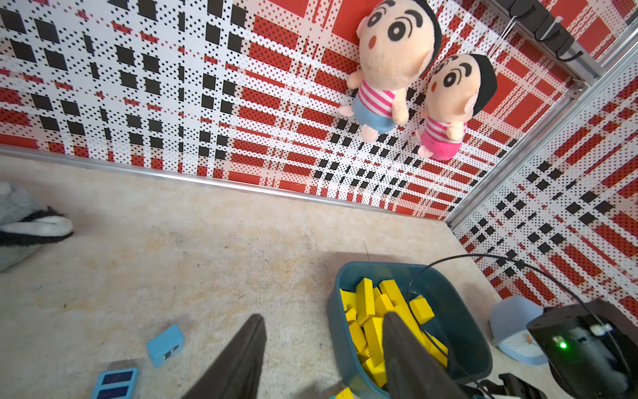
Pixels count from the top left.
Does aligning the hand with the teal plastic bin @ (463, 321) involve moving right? yes
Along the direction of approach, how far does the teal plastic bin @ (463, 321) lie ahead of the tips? 190 mm
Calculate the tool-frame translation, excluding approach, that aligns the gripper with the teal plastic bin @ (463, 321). 241 mm to the right, 262 mm down
